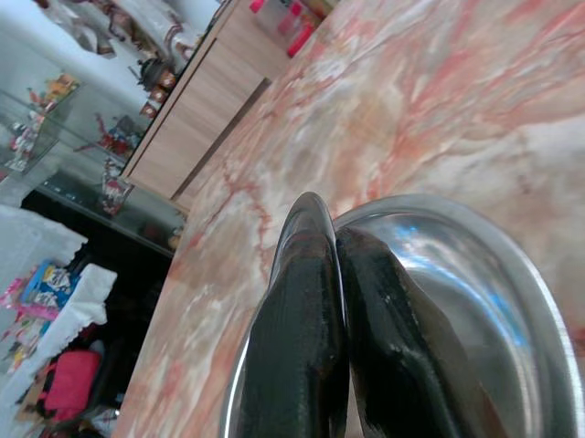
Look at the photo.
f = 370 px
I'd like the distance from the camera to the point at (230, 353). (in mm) It's about 329 mm away.
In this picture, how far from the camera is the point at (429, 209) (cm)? Roughly 19.2 cm from the viewpoint.
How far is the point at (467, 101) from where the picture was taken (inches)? Roughly 9.8 in from the viewpoint.
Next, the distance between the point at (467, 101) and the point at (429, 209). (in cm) ~10.5 cm
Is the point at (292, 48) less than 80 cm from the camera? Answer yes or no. No.
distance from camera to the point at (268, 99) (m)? 0.746 m or so.
